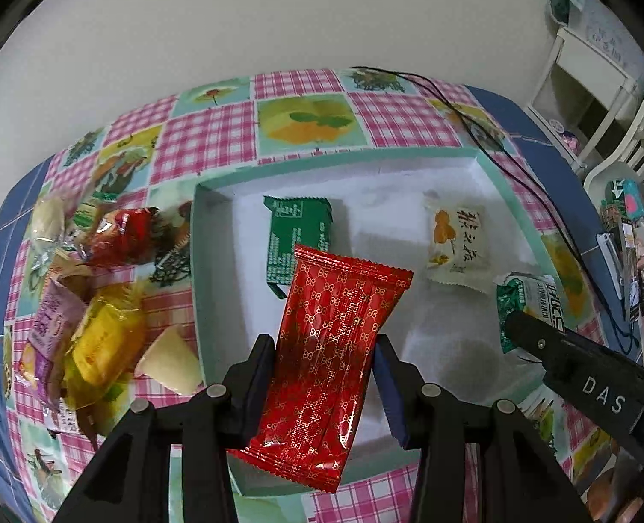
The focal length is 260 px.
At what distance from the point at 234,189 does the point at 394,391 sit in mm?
196

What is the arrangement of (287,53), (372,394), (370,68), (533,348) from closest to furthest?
1. (533,348)
2. (372,394)
3. (287,53)
4. (370,68)

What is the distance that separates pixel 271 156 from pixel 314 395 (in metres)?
0.218

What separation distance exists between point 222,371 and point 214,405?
0.318 feet

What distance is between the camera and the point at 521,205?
20.2 cm

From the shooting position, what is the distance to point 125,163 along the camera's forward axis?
24.2 centimetres

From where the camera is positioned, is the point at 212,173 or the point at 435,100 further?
the point at 435,100

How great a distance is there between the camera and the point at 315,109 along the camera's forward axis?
0.919ft

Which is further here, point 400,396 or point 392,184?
point 392,184

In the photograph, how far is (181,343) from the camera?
14.5 centimetres

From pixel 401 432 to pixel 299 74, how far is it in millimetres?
427

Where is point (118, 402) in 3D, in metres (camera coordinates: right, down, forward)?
(-0.161, 0.109, 0.138)

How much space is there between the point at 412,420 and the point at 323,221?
14.1cm

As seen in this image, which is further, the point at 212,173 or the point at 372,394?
the point at 212,173

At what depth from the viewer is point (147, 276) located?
0.616 ft

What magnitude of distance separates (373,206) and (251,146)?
141 millimetres

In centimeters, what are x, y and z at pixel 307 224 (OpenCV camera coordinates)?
(-1.0, -2.6, 17.9)

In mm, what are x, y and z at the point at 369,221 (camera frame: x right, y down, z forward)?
(39, -33, 213)

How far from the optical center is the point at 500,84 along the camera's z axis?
378 millimetres

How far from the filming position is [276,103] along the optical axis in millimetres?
286

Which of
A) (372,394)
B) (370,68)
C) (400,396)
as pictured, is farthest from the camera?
(370,68)

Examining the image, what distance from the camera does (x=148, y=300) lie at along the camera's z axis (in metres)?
0.178

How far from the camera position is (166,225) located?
21.0 centimetres
